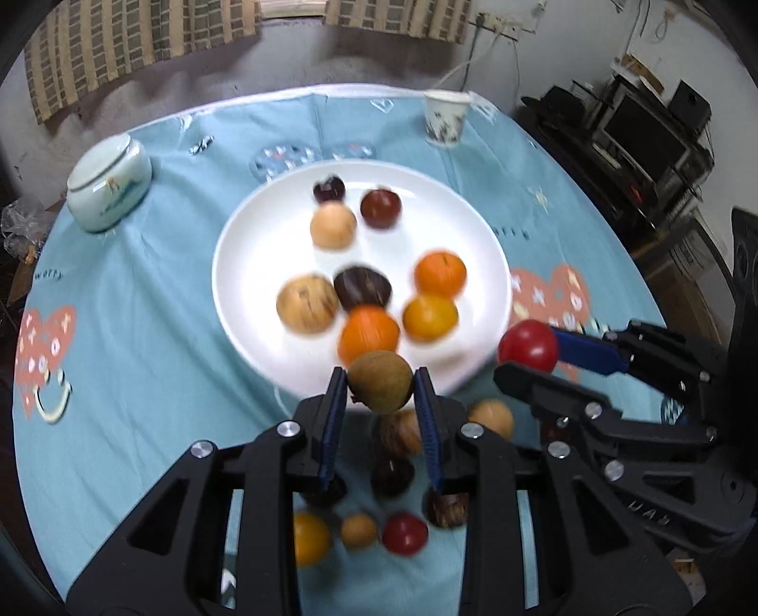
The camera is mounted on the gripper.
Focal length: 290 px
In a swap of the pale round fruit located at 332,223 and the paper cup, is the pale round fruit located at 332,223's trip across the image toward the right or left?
right

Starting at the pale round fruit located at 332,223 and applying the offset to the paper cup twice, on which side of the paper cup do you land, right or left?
right

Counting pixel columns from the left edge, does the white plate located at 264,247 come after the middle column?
no

